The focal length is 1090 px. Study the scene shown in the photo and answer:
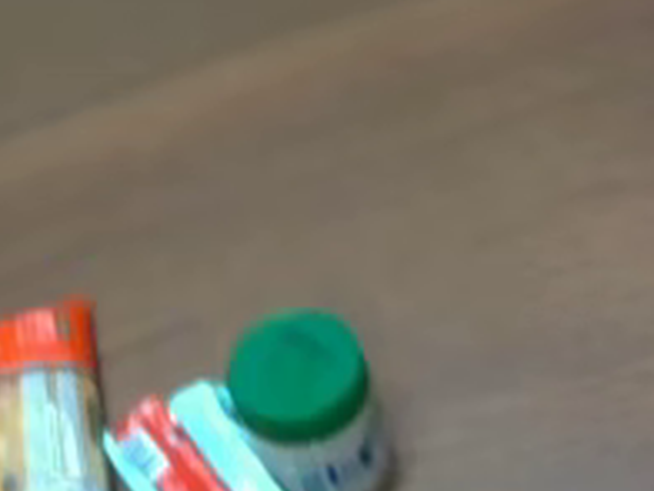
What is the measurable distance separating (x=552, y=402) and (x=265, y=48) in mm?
382

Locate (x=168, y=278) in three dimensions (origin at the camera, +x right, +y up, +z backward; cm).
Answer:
(-10.3, -2.2, -69.5)

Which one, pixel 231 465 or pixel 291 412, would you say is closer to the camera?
pixel 291 412

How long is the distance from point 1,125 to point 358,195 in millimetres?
316

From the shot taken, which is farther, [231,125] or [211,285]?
[231,125]

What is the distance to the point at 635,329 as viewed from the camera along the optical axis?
0.601 m

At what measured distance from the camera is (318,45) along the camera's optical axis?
0.830 metres

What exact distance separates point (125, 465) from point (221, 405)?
6.1cm

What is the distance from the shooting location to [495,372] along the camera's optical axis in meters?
0.600

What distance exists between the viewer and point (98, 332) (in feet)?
2.224

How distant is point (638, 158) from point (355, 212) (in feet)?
0.540

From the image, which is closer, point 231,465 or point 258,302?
point 231,465

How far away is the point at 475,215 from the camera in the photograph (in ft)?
2.226

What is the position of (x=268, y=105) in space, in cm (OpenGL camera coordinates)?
(-4.5, 10.2, -79.4)

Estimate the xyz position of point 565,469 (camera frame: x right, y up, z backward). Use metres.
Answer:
(0.109, -0.106, -0.555)

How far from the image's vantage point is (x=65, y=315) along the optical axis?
65.1 centimetres

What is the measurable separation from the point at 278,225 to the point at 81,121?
22.1 cm

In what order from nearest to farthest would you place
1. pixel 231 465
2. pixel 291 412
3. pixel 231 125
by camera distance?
pixel 291 412, pixel 231 465, pixel 231 125

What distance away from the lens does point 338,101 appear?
77.9cm

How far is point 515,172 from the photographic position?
696mm

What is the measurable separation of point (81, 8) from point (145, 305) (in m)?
0.250

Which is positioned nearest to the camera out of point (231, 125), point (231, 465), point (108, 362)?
point (231, 465)

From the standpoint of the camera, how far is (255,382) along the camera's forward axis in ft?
1.709
